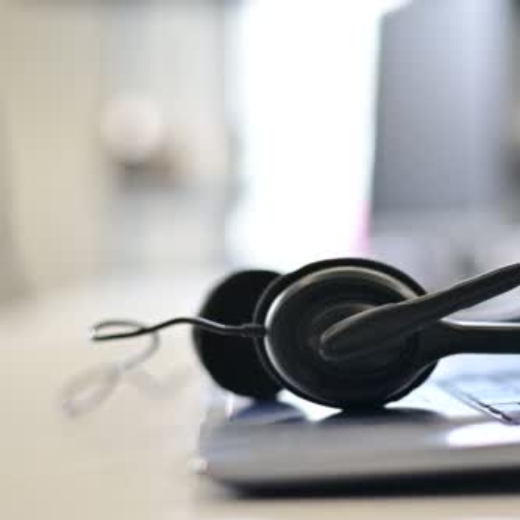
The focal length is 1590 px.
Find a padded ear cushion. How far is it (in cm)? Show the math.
Location: (303, 274)
Opposite edges: (258, 355), (400, 270)
Size in the image = √((400 − 258)² + (355 − 270)²) = 165 px
True size ≈ 6.1 cm
Distance from the camera = focal length × true size ÷ size in the image = 1590 × 6.1 ÷ 165 = 58.8 cm
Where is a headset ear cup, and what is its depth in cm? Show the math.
Location: (235, 350)
Opposite edges: (233, 274), (238, 394)
Size in the image = √((238 − 233)² + (394 − 274)²) = 120 px
True size ≈ 5.1 cm
Distance from the camera = focal length × true size ÷ size in the image = 1590 × 5.1 ÷ 120 = 67.6 cm
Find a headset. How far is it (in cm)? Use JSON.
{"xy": [406, 324], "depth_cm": 56.7}
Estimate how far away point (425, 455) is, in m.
0.522
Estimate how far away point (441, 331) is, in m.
0.587
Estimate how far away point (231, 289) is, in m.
0.683
